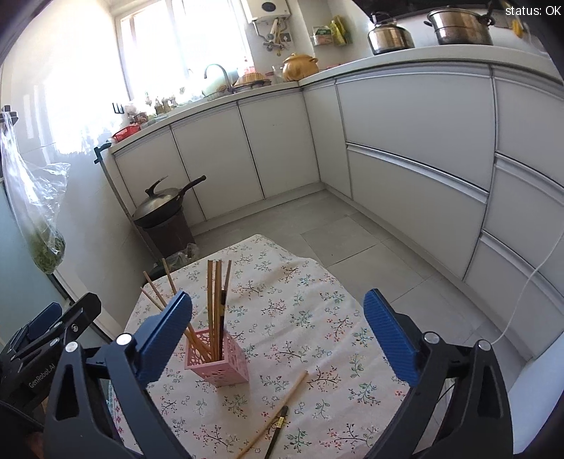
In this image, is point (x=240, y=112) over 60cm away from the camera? Yes.
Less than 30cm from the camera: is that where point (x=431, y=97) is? No.
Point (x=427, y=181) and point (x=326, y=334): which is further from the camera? point (x=427, y=181)
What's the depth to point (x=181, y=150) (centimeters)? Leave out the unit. 110.2
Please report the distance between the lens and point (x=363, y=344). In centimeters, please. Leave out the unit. 33.5
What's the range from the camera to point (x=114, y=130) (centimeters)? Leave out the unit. 101.3
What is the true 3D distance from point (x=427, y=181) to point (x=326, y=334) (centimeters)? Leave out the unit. 57.3
